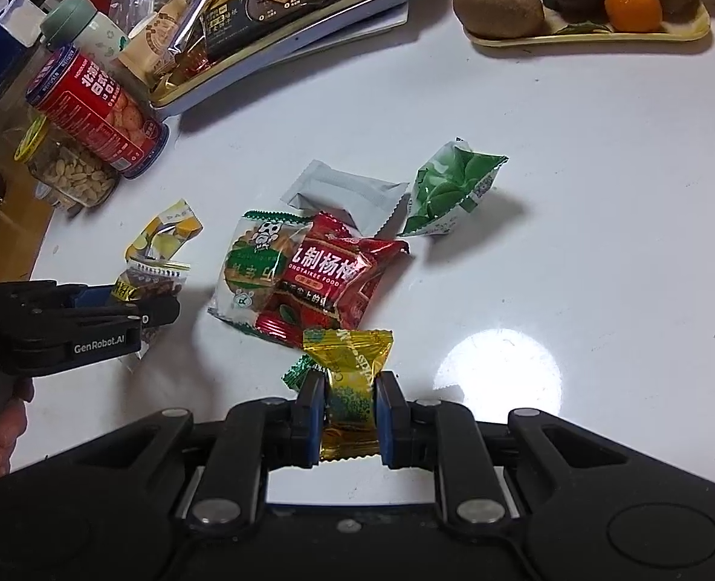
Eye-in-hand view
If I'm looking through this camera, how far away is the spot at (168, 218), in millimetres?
~351 millimetres
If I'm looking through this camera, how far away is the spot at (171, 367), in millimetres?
~302 millimetres
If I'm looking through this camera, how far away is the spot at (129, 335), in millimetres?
~221 millimetres
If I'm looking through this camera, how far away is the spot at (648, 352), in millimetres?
~174 millimetres
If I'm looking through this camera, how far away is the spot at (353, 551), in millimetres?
~51 millimetres
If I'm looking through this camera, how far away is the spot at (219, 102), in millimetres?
~419 millimetres
